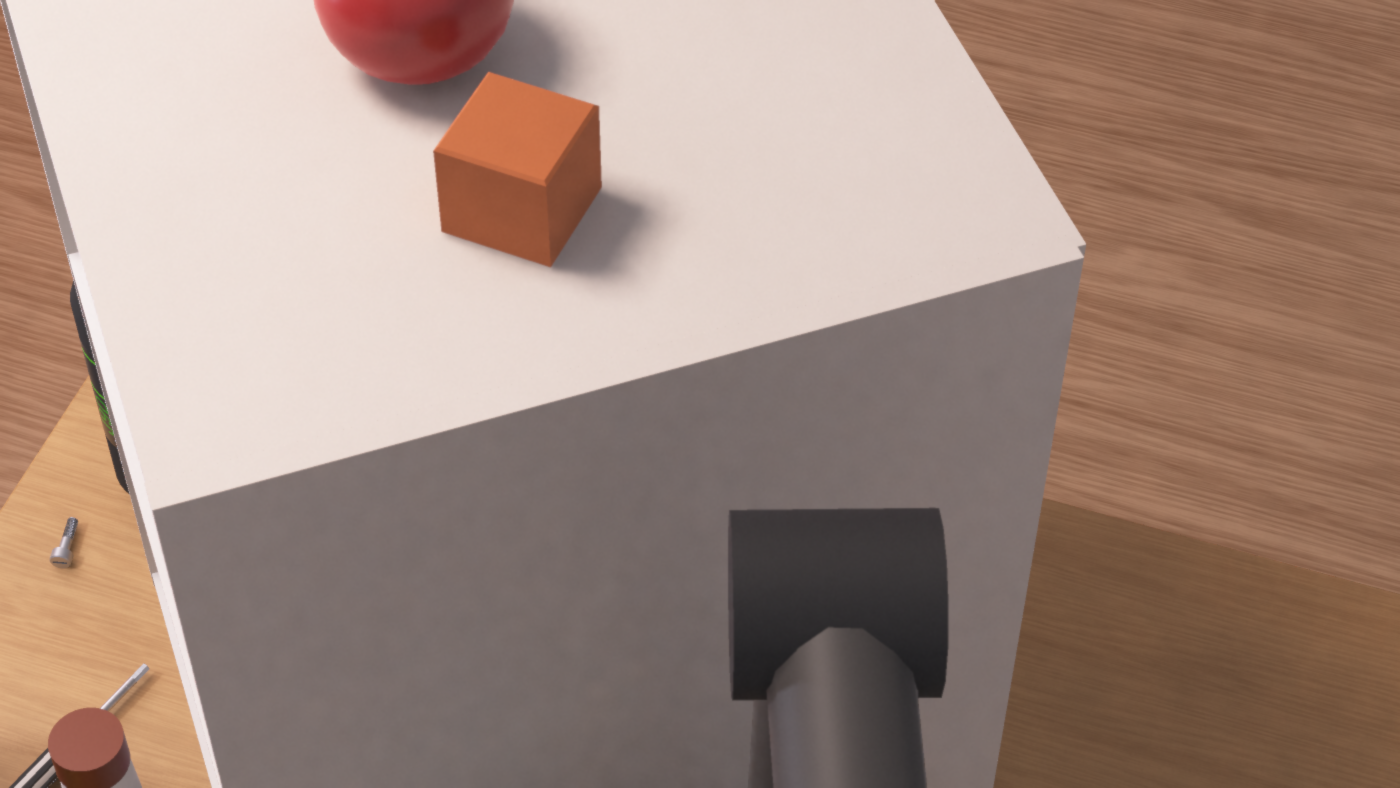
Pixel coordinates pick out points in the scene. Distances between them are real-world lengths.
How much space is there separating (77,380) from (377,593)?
1.599 meters

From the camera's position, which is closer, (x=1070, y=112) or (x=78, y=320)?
(x=78, y=320)

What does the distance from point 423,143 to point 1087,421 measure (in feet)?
5.057

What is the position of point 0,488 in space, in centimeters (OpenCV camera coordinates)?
(-61.3, 8.3, 230.6)

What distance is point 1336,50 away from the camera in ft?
8.783

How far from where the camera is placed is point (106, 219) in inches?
34.05

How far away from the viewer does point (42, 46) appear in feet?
3.013

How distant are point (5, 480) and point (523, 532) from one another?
1.554 meters

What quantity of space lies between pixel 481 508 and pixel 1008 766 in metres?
0.543

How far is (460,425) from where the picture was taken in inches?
31.85

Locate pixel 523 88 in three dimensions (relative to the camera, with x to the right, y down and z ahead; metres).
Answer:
(-0.057, -0.098, 0.849)

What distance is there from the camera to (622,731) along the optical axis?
97.1cm

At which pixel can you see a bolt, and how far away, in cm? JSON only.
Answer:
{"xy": [63, 551], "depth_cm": 138.3}

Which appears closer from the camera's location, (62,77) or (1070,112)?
(62,77)

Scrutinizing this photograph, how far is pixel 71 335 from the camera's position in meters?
2.421

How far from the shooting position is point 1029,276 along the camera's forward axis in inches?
33.58

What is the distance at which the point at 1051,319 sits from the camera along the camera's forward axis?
2.869ft

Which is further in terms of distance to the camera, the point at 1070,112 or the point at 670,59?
the point at 1070,112
